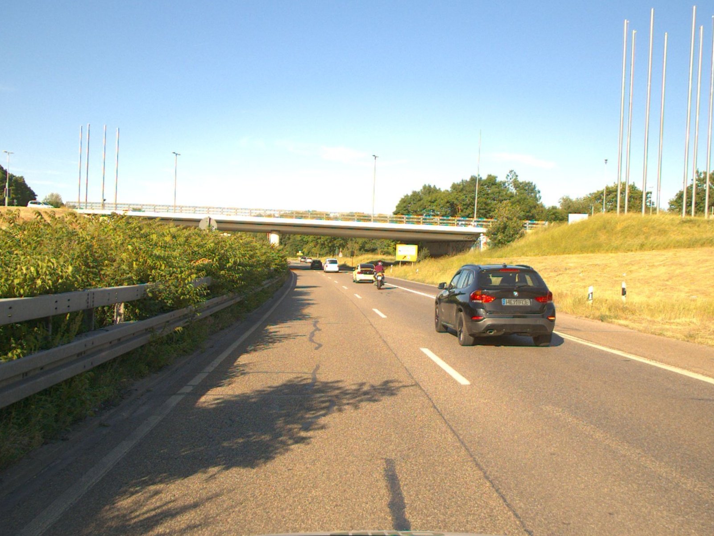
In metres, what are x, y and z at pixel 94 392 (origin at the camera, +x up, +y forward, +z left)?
(-1.19, 7.23, 2.64)

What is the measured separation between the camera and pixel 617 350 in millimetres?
13517

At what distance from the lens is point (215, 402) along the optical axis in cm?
798

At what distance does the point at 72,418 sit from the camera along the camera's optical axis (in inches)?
247

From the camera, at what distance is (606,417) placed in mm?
7446

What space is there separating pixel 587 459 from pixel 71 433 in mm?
4273

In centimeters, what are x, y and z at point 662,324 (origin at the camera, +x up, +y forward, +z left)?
(-143, 1926, -812)

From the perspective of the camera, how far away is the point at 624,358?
40.4ft

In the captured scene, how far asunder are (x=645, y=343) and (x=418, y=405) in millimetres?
8725

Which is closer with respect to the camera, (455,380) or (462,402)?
(462,402)

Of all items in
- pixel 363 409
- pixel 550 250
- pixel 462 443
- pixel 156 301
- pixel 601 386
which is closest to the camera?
pixel 462 443

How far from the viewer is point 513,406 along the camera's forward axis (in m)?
7.96

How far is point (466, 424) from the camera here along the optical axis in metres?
7.06

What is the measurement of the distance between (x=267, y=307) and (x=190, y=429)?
18.6 metres

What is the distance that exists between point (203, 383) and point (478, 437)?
4142mm

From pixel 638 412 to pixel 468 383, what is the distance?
2283mm

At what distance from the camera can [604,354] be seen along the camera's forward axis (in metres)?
12.8

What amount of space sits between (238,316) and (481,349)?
759 centimetres

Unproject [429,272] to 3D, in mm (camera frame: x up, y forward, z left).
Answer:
(-331, 60785, -6083)

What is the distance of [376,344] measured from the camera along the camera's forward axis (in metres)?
14.0

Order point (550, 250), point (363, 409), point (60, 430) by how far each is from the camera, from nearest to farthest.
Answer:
point (60, 430) → point (363, 409) → point (550, 250)

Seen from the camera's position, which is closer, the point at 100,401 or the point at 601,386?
the point at 100,401

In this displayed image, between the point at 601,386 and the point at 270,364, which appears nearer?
the point at 601,386
